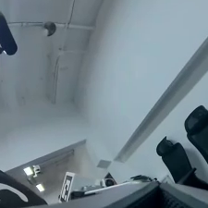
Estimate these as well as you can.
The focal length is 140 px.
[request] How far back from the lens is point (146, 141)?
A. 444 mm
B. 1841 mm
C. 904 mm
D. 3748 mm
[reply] B
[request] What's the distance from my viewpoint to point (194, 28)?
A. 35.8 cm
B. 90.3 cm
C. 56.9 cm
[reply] B
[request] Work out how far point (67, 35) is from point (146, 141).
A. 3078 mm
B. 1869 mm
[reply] B
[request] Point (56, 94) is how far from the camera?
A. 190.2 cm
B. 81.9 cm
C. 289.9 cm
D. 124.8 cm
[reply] C
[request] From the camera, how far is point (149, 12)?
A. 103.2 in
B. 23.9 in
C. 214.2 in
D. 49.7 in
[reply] D
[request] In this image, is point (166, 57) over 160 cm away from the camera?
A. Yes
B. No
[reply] B
